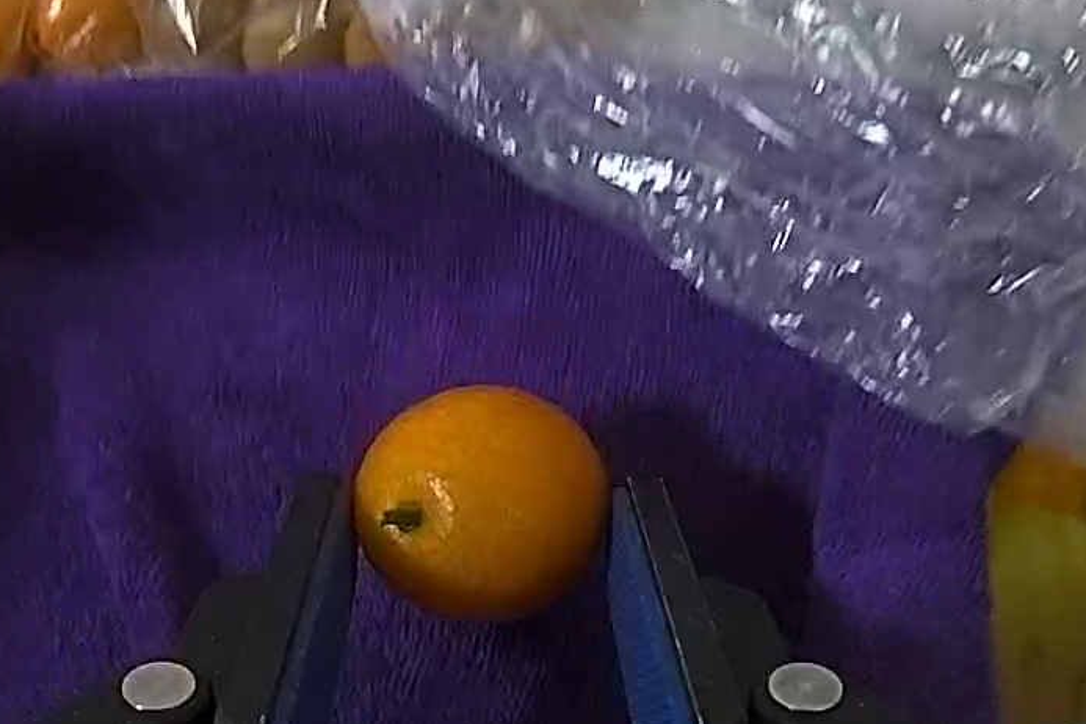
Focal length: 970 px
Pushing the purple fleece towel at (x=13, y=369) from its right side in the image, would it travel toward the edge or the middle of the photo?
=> the edge
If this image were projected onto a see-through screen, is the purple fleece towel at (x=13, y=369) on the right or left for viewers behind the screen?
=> right
